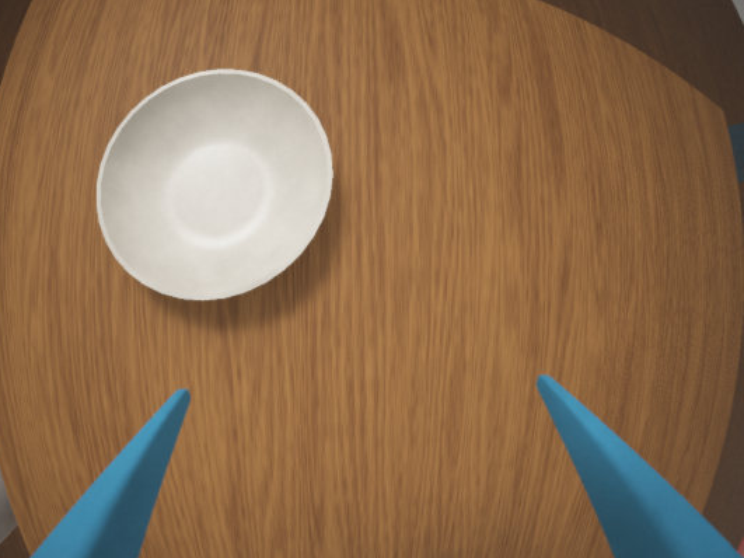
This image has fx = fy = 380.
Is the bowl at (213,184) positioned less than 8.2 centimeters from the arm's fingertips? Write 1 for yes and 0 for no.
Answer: 0
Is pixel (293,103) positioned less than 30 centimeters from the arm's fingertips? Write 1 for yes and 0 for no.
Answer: 1
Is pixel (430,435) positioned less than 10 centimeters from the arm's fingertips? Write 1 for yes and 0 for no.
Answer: 0
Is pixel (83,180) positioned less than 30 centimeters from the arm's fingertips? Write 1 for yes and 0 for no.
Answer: 1
